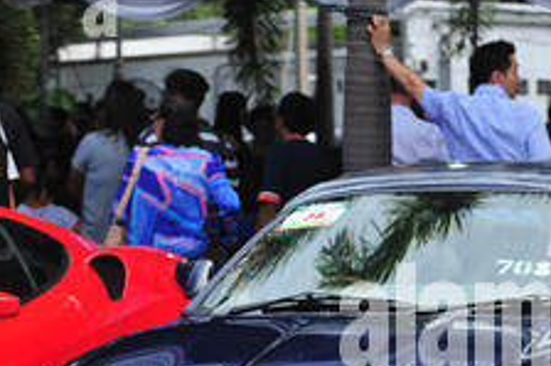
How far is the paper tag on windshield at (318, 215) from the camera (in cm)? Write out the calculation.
Opposite edges: (284, 218), (346, 211)
Actual span: about 22.1 cm
Span in the image = sqrt((346 - 284)^2 + (218 - 211)^2) = 62 px
Focal length: about 1560 px
Distance from the camera = focal length * actual span / span in the image = 1560 * 22.1 / 62 = 556.1 cm
